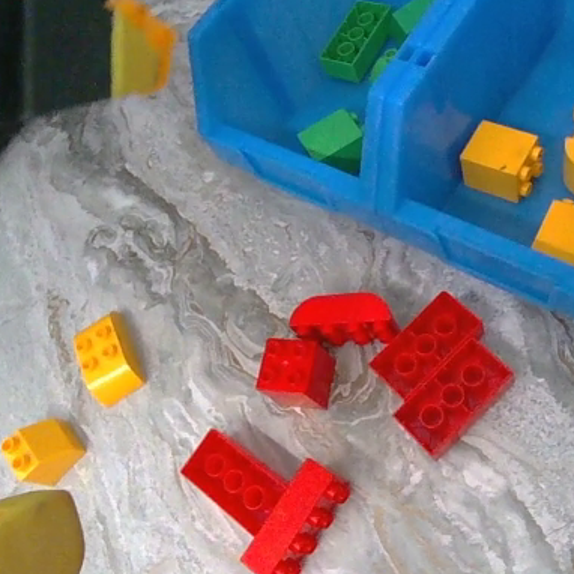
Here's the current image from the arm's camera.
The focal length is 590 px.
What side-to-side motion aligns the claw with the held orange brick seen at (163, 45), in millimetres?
Left: 97 millimetres.
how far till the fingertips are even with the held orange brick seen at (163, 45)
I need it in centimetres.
23.7 centimetres.
